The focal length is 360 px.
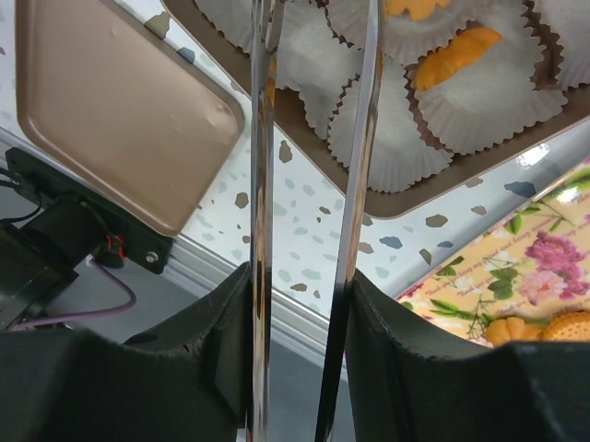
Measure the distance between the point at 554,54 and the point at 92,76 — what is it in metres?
0.318

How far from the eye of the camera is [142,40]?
257 mm

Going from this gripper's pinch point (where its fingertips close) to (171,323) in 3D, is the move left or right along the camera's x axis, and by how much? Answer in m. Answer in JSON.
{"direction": "left", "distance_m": 0.029}

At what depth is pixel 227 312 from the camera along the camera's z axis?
0.091 meters

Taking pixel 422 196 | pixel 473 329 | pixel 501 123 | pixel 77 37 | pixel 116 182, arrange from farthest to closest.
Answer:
pixel 116 182 → pixel 473 329 → pixel 77 37 → pixel 422 196 → pixel 501 123

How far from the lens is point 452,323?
33.5 cm

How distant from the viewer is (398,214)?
22.0 cm

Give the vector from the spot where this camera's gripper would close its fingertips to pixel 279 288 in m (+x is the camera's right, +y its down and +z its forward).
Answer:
(-0.023, 0.049, 0.243)

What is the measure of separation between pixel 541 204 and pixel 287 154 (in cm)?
18.1

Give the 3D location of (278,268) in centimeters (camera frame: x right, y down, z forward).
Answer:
(-2.4, 4.3, 37.2)

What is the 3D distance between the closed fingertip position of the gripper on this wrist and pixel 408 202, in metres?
0.106

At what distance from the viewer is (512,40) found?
0.177 metres

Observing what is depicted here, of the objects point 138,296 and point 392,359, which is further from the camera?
point 138,296

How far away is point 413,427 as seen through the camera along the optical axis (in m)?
0.061

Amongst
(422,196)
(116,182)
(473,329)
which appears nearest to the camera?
(422,196)

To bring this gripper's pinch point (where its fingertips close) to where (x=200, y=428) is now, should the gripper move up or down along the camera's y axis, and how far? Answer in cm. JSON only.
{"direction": "down", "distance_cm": 2.1}

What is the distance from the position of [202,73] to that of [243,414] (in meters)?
0.233

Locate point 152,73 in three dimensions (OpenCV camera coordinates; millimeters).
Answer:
(-113, -116, 271)

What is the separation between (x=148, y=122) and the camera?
30.4 centimetres

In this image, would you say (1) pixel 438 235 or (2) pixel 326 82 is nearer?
(2) pixel 326 82

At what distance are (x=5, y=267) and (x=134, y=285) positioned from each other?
19.3 cm

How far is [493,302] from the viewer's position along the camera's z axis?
30.1cm

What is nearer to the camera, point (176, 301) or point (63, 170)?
point (63, 170)

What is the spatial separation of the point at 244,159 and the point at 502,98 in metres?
0.188

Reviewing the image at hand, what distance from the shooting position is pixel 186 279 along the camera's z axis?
43.7cm

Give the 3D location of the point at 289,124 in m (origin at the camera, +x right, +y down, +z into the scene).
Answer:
(-0.007, -0.059, 0.210)
